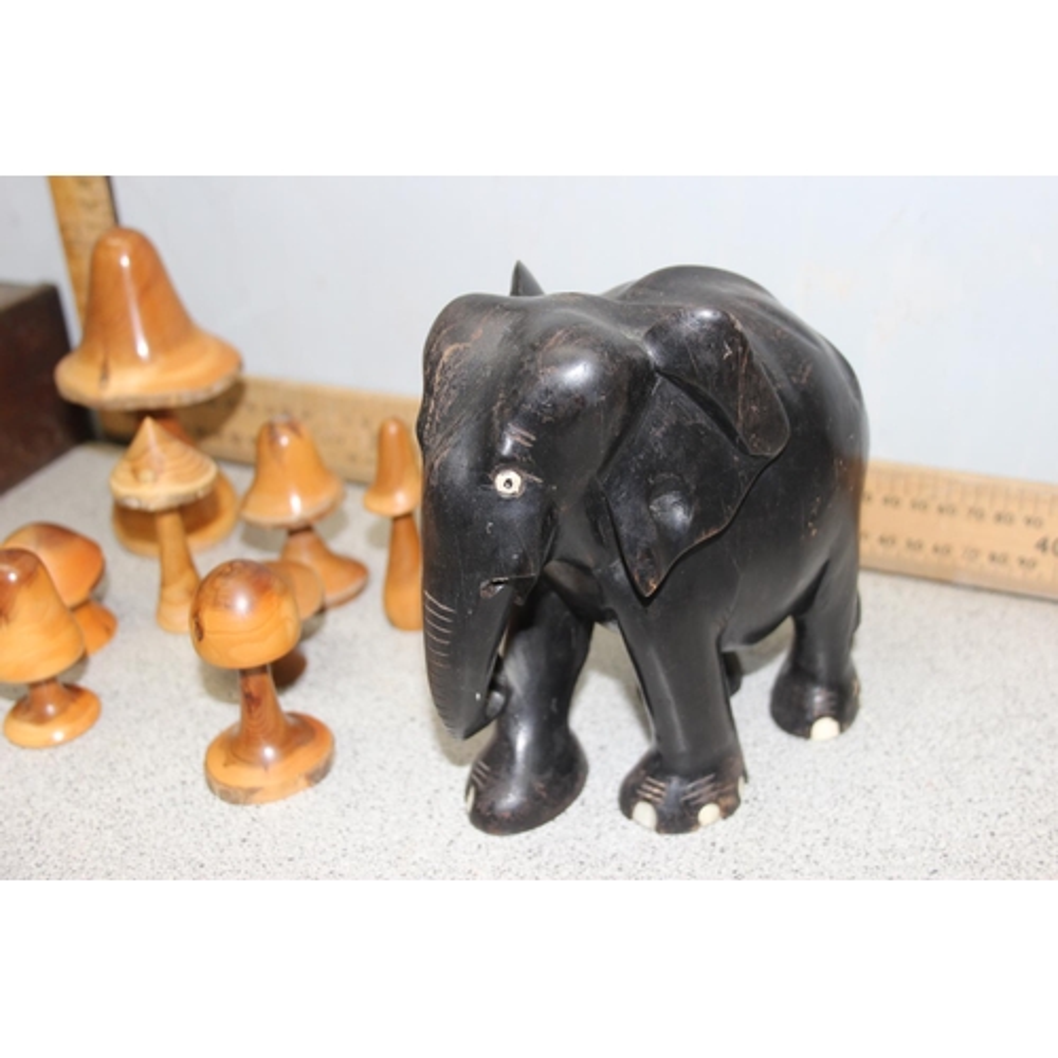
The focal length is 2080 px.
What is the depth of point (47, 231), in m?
0.92
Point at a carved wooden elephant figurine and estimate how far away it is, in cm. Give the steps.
Position in the image: (635, 527)
Edge pixels: (627, 815), (665, 269)
Apparent span = √((665 − 627)² + (815 − 269)²) = 547 px
True span ≈ 16.1 cm
Distance = focal length × true span / apparent span = 2080 × 16.1 / 547 = 61.2 cm
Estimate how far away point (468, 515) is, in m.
0.59
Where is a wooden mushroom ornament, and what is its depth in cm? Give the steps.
Position in the image: (149, 369)
Edge pixels: (111, 229), (195, 546)
Apparent span = √((195 − 111)² + (546 − 229)²) = 328 px
True span ≈ 12.3 cm
Distance = focal length × true span / apparent span = 2080 × 12.3 / 328 = 78.0 cm
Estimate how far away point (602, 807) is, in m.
0.69
